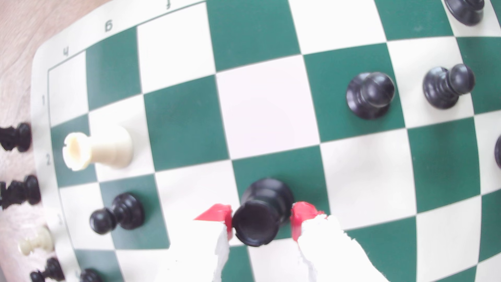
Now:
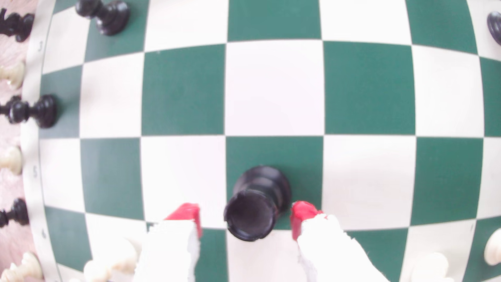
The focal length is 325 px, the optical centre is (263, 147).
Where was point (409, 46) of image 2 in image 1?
[414, 217]
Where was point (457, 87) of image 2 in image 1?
[456, 236]
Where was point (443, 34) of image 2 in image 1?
[449, 190]
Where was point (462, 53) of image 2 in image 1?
[465, 201]
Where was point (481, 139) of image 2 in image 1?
[475, 265]
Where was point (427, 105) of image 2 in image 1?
[427, 261]
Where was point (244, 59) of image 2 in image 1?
[266, 258]
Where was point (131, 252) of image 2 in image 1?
out of view
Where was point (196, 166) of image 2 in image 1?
out of view
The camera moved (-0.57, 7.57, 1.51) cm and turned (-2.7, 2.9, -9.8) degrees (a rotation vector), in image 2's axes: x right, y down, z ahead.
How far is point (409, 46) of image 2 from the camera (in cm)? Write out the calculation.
Same point in image 1: (414, 217)
Lens distortion: too large to triangulate
Depth by eye ≈ 11.2 cm
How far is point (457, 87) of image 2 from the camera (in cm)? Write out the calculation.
Same point in image 1: (456, 236)
Lens distortion: too large to triangulate
Depth by eye ≈ 11.0 cm
